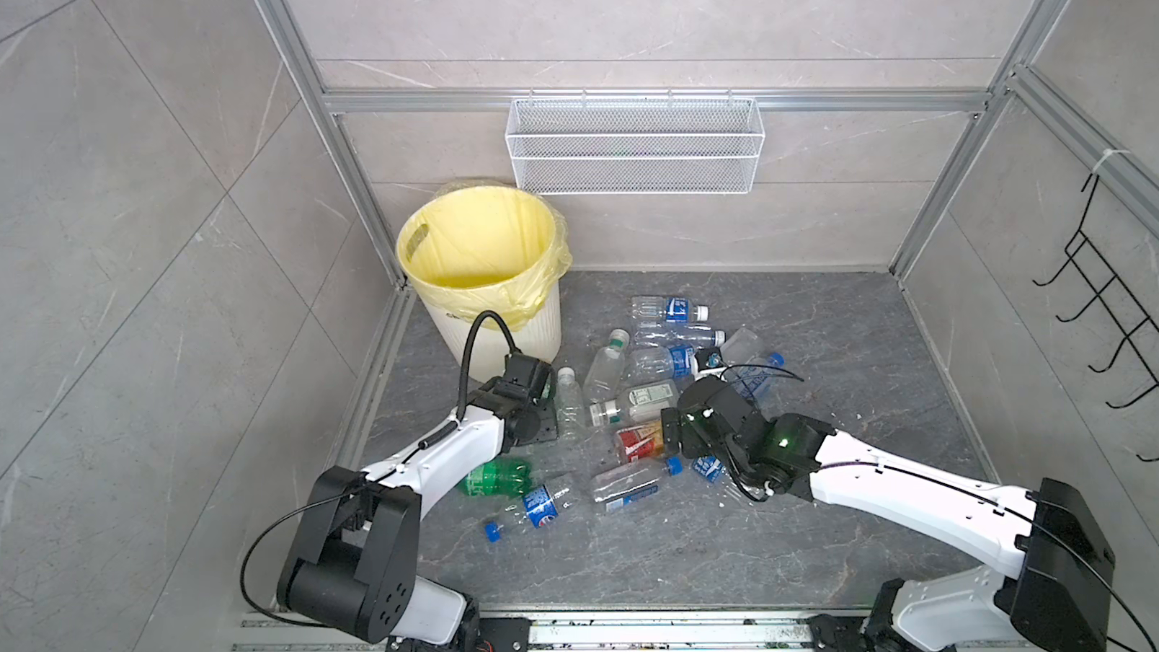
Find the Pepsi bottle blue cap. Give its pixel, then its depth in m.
(540, 505), 0.827 m
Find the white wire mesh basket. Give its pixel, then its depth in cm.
(546, 141), 98.5 cm
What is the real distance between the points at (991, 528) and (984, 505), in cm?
2.0
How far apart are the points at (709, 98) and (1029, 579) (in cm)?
79.4
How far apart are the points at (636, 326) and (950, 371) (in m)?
0.675
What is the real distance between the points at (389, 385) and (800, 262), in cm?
95.2
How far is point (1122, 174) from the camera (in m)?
0.692
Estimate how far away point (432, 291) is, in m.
0.806
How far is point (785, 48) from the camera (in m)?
0.882
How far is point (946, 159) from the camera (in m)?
1.046
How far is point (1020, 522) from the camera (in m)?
0.432
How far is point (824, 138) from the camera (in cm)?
101.6
